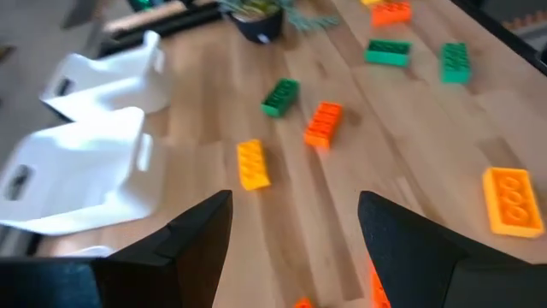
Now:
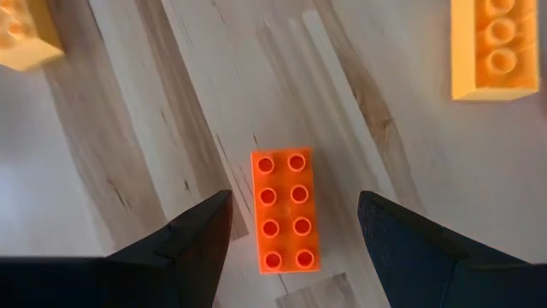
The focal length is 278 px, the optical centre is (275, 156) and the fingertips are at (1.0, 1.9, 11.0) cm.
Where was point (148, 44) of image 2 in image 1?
[313, 185]
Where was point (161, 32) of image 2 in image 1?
[320, 180]
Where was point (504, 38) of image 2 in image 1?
[517, 201]
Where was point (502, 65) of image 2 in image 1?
[518, 215]
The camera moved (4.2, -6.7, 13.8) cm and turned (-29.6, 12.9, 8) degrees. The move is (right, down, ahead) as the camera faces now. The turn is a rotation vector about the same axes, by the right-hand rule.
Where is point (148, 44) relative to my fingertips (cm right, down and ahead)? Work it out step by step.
Same point in image 1: (313, 185)
Lens distortion: small
With the camera's turn undone = (313, 185) rotated by (29.6, -12.9, -8) degrees = (242, 33)
Shift in x = 242 − 148 = 94 px
Pixels from centre = 242 − 275 = -33 px
Depth = (focal length × move right − pixels from centre × move ahead) / shift = (278 × 4.2 − (-33) × 13.8) / 94 = (1167.6 − (-455.4)) / 94 = 1623 / 94 = 17.3 cm
Right of the camera ≈ -8.0 cm
Down from the camera ≈ -7.0 cm
From the fingertips = (right, down, depth) − fingertips = (-8.0, -7.0, 17.3) − (1.0, 1.9, 11.0) = (-9.0, -8.9, 6.3) cm
Would the fingertips close on that exact spot? no
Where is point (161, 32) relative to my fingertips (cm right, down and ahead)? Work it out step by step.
Same point in image 1: (320, 180)
Lens distortion: small
With the camera's turn undone = (320, 180) rotated by (29.6, -12.9, -8) degrees = (249, 26)
Shift in x = 249 − 161 = 88 px
Pixels from centre = 249 − 275 = -26 px
Depth = (focal length × move right − pixels from centre × move ahead) / shift = (278 × 4.2 − (-26) × 13.8) / 88 = (1167.6 − (-358.8)) / 88 = 1526.4 / 88 = 17.3 cm
Right of the camera ≈ -7.2 cm
Down from the camera ≈ -7.9 cm
From the fingertips = (right, down, depth) − fingertips = (-7.2, -7.9, 17.3) − (1.0, 1.9, 11.0) = (-8.2, -9.8, 6.3) cm
Would the fingertips close on that exact spot? no
